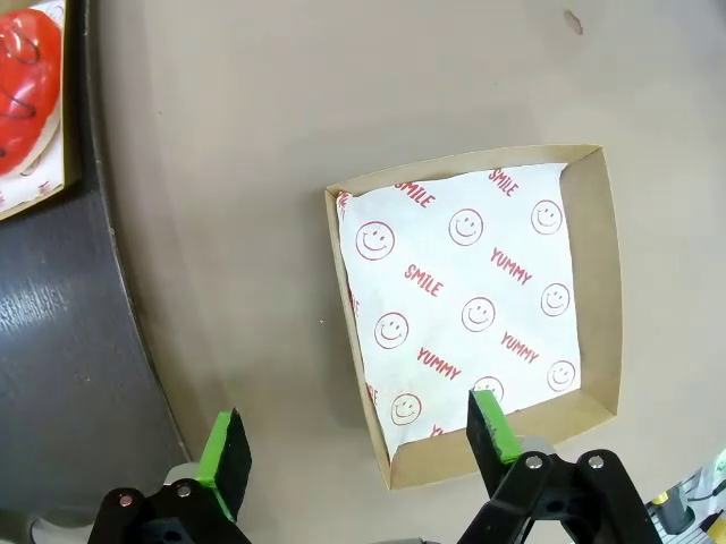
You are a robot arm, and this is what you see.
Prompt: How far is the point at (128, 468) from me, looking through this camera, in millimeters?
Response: 197 mm

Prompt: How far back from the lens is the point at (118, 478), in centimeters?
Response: 19.8 cm

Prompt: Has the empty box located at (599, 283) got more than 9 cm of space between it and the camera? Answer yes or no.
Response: Yes

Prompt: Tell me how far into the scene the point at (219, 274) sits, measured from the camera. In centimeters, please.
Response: 18.8 cm

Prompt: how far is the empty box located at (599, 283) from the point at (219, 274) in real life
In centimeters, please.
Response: 19.2 cm

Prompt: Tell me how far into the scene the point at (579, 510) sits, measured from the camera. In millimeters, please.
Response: 82 mm

